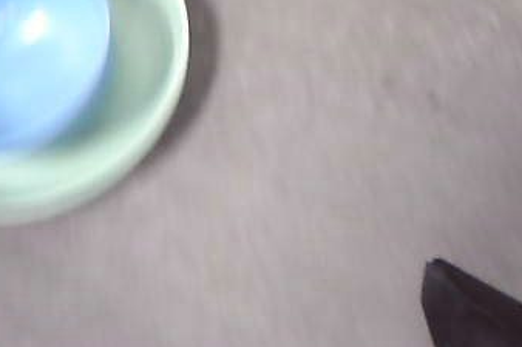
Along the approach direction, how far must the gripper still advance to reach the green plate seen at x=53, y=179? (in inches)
10.1 in

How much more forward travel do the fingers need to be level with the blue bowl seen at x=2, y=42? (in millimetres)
327 mm

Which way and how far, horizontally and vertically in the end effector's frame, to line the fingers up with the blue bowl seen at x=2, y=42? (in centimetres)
Left 10.5 cm; down 4.4 cm

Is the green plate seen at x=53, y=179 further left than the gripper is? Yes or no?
Yes

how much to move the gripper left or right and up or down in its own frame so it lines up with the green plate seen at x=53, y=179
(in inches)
Left 2.6 in; down 4.2 in

